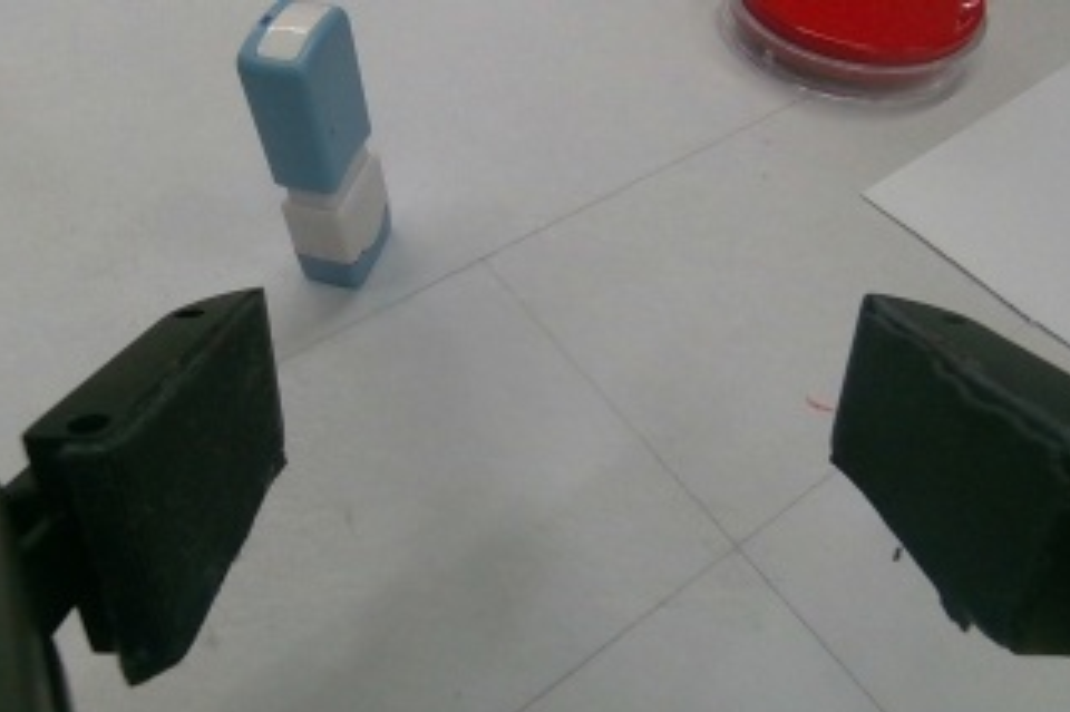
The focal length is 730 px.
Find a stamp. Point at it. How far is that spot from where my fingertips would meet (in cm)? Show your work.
Where the fingertips would meet: at (544, 370), depth ~ 10.8 cm
Stamp: at (319, 142), depth ~ 14.1 cm
Ahead = object depth - fingertip depth = 14.1 - 10.8 = 3.3 cm
Right of the fingertips ~ -4.2 cm
Down from the fingertips ~ -4.6 cm
Total distance = sqrt(ahead**2 + right**2 + down**2) = sqrt(3.3**2 + (-4.2)**2 + (-4.6)**2) = 7.0 cm
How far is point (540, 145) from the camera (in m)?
0.204
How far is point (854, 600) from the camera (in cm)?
14.0
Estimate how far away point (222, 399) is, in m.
0.087
